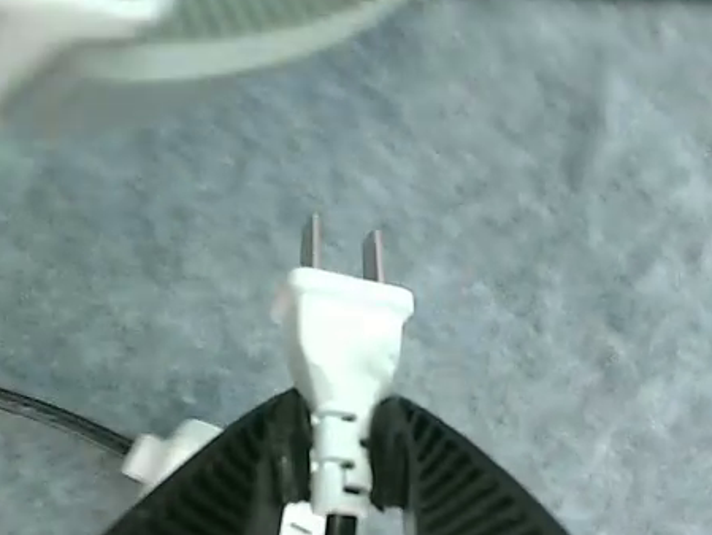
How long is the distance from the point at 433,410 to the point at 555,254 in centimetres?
6.0

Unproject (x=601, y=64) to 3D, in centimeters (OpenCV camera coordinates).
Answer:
(7.3, -6.1, 21.2)

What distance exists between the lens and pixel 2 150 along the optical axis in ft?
0.682

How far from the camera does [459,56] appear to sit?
21.1 centimetres

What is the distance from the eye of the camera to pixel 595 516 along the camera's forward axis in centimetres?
21.9

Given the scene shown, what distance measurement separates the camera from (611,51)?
212 millimetres

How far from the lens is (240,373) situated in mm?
214

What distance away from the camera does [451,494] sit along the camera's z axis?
0.324ft

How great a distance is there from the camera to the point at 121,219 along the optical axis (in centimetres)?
21.0

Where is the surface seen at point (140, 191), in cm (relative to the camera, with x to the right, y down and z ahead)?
(-6.1, -2.2, 21.0)

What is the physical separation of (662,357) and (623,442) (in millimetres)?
28

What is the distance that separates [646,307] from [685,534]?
0.241ft

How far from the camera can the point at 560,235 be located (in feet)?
0.699

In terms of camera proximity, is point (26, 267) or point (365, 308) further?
point (26, 267)

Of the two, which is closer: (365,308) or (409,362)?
(365,308)

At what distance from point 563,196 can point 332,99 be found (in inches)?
2.93

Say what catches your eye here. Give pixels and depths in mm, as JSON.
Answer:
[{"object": "white two-prong plug", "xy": [344, 321], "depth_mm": 126}]
